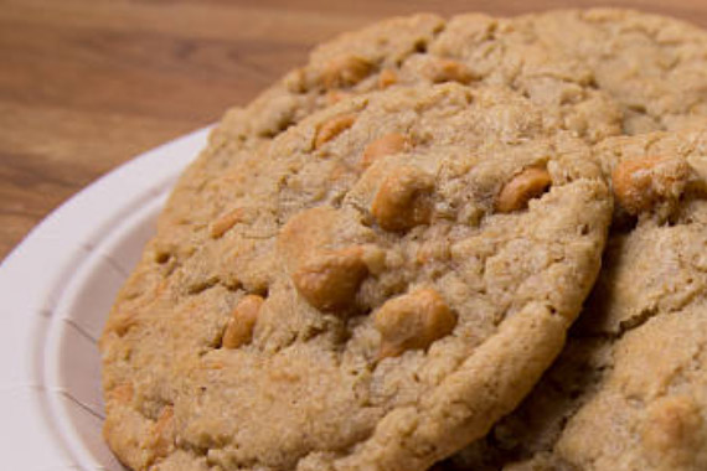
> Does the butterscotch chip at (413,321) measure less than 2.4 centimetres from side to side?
Yep.
